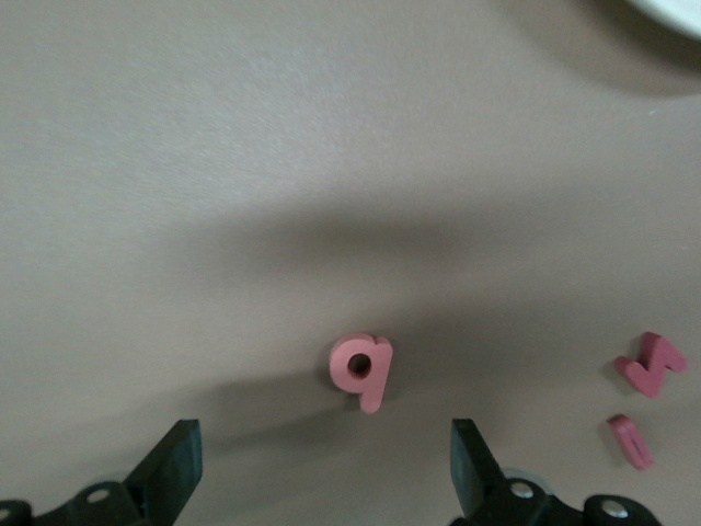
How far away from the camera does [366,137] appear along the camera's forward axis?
170 millimetres

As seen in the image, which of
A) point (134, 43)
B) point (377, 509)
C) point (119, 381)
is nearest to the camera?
point (134, 43)

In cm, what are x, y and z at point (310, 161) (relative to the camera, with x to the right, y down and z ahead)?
(-1.7, -4.3, 17.0)

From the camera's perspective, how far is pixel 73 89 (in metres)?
0.158

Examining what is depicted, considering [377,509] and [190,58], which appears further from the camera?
[377,509]

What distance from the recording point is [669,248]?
19.0 cm

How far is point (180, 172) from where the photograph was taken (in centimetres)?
16.7

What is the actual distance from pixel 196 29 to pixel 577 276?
0.187 m

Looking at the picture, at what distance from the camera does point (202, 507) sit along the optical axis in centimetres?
19.5

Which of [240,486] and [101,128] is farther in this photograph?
[240,486]

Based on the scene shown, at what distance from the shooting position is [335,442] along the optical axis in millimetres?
195

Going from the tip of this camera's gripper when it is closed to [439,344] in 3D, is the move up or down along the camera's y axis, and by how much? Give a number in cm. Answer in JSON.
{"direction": "up", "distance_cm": 2.8}

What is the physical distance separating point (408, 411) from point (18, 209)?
18.2 cm

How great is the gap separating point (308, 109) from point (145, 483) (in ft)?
0.450

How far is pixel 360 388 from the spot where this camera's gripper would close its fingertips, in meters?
0.025

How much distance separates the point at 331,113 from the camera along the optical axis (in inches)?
6.58

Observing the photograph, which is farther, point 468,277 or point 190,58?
point 468,277

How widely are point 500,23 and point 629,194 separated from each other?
0.091m

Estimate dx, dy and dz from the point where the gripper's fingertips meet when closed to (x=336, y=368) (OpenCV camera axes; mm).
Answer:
(3, -20, 16)

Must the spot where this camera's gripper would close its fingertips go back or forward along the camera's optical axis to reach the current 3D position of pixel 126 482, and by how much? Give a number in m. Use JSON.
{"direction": "back", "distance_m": 0.051}

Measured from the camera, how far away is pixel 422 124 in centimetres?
17.1

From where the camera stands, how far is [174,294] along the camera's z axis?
0.577 ft

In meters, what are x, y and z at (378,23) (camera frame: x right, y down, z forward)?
(0.009, -0.094, 0.162)

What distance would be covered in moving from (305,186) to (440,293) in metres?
0.074

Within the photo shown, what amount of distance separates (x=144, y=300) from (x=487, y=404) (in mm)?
160

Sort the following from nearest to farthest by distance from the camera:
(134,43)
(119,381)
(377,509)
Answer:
(134,43) < (119,381) < (377,509)

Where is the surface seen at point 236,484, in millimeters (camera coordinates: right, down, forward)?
(-54, 100, 195)
